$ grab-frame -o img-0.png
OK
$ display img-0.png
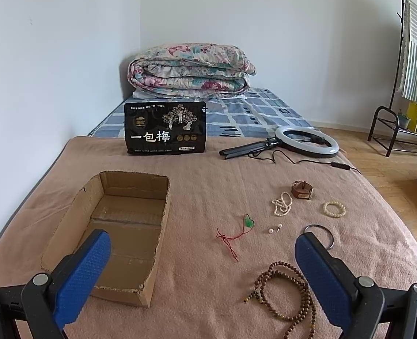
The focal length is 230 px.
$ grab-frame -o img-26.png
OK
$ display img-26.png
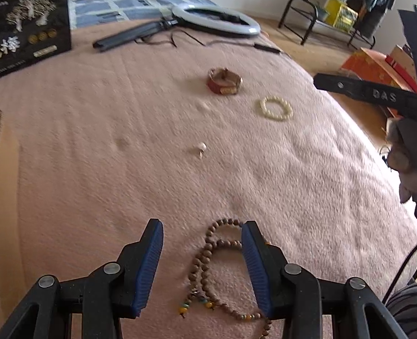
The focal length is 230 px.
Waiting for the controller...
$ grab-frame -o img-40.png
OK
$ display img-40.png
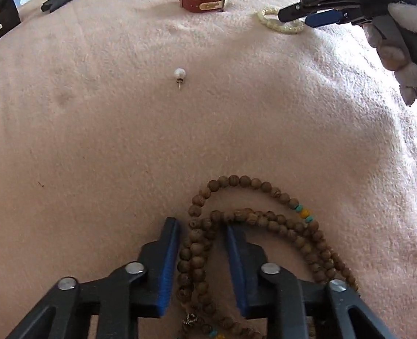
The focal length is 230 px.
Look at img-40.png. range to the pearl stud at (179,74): 6.0 inches
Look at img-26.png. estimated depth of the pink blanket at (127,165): 9.2 inches
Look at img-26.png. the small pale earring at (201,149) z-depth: 10.4 inches
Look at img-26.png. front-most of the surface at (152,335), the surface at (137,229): the surface at (152,335)
